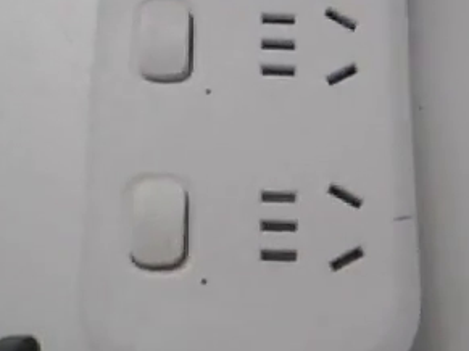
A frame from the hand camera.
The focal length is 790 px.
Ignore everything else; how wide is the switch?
1.2 cm

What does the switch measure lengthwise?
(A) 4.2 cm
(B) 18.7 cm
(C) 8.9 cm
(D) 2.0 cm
D

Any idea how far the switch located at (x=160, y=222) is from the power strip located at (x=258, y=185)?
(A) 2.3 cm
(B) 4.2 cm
A

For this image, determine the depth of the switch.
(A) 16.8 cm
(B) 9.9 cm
A

